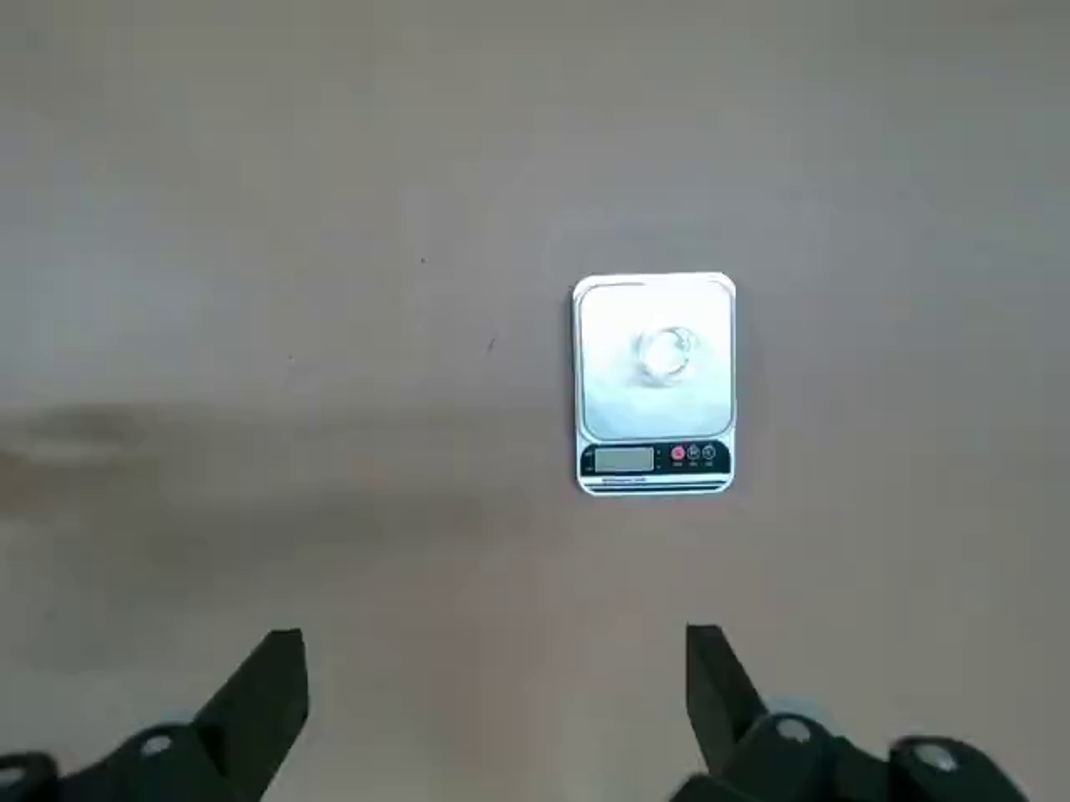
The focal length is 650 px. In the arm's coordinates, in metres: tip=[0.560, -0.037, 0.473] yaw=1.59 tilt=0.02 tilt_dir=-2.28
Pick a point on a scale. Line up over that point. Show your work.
Scale: at (656, 391)
Going straight down, the gripper lands at: (536, 411)
Offset right in the picture ≈ 0.107 m
Offset up in the picture ≈ 0.020 m
Picture right, in the arm's axes = (cos(yaw), sin(yaw)) = (cos(1.59), sin(1.59)) = (-0.019, 1.000)
Picture up, in the arm's axes = (-sin(yaw), cos(yaw)) = (-1.000, -0.019)
Move = offset right × picture right + offset up × picture up = 0.107 × (-0.019, 1.000) + 0.020 × (-1.000, -0.019) = (-0.022, 0.107) m
Target = tip + move = (0.560, -0.037) + (-0.022, 0.107) = (0.538, 0.070) m
Length of the move = √((-0.022)² + 0.107²) = 0.109 m
Lined up before the move (within 0.02 m)? 0.109 ≥ 0.02, so no
